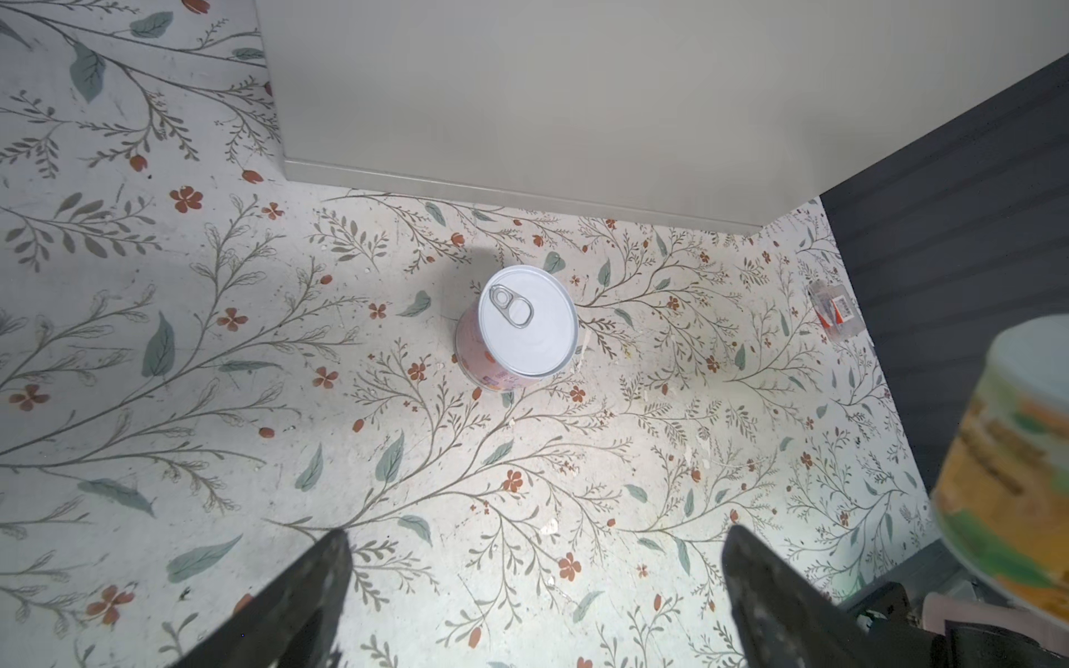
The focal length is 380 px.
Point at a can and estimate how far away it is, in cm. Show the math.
Location: (518, 330)
Edge pixels: (476, 301), (563, 367)
Apparent size = √((563 − 476)² + (367 − 301)²) = 109 px
Physical size ≈ 7.1 cm
Depth = focal length × physical size / apparent size = 380 × 7.1 / 109 = 24.8 cm
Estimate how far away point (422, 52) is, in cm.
19.8
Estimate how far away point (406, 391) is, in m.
0.265
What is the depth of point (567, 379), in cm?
32.4
